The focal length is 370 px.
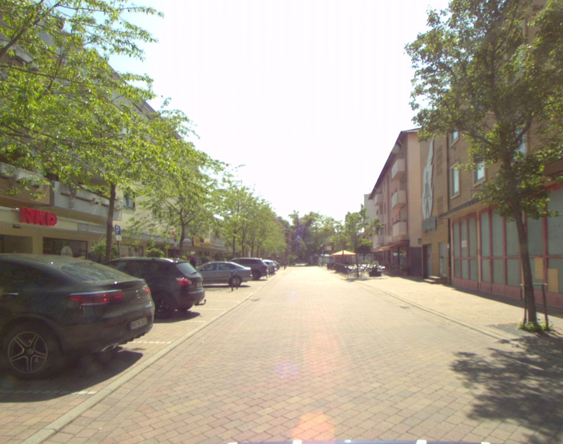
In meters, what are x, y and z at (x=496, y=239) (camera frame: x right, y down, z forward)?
(8.23, 0.67, 13.58)

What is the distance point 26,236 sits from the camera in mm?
18065

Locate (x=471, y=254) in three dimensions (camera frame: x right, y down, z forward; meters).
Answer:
(8.75, 1.52, 16.36)

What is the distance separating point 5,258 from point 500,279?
22.0 m

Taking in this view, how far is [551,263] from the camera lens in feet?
32.7

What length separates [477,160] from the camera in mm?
8820

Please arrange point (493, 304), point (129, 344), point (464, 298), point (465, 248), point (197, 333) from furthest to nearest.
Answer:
point (465, 248)
point (464, 298)
point (493, 304)
point (197, 333)
point (129, 344)

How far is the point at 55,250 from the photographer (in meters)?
23.0

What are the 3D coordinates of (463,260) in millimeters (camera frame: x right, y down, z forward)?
(8908, 1881, 17361)

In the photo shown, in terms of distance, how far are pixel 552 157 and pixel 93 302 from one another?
9.58 metres

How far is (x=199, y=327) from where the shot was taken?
898cm

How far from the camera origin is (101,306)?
4.91 metres

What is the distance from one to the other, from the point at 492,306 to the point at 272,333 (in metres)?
7.80

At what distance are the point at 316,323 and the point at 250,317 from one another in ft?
7.87

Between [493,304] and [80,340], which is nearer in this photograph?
[80,340]

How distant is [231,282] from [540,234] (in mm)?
15023

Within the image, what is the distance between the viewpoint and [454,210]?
18919mm

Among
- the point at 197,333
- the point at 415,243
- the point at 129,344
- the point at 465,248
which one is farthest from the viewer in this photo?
the point at 415,243

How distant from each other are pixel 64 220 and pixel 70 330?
1876 centimetres

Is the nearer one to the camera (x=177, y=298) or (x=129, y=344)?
(x=129, y=344)

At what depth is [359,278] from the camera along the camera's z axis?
30.2 meters

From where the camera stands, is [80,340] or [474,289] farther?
[474,289]

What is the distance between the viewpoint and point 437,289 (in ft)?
59.3
